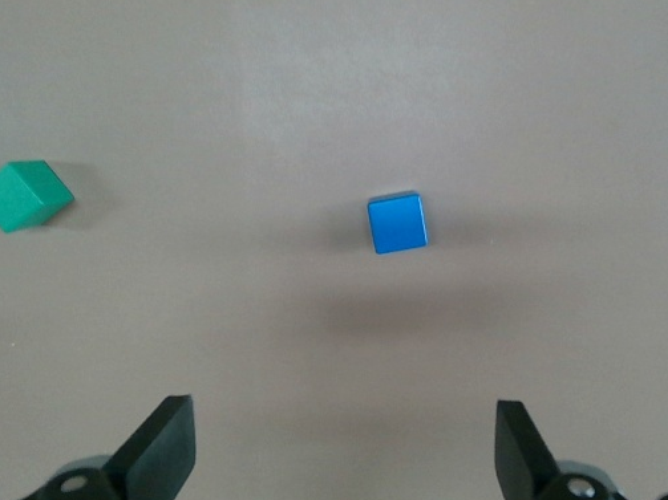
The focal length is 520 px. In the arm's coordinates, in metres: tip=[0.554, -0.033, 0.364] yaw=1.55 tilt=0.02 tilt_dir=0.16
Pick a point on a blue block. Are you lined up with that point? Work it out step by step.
Blue block: at (396, 224)
Spot straight below the gripper: (367, 233)
Offset right in the image ≈ 0.027 m
Offset up in the image ≈ 0.016 m
Image right, in the arm's axes = (cos(yaw), sin(yaw)) = (cos(1.55), sin(1.55)) = (0.021, 1.000)
Image up, in the arm's axes = (-sin(yaw), cos(yaw)) = (-1.000, 0.021)
Move = offset right × image right + offset up × image up = 0.027 × (0.021, 1.000) + 0.016 × (-1.000, 0.021) = (-0.015, 0.027) m
New position = tip + move = (0.554, -0.033) + (-0.015, 0.027) = (0.539, -0.006) m
Distance to move = √((-0.015)² + 0.027²) = 0.031 m
Lined up (within 0.02 m)? 0.031 ≥ 0.02, so no
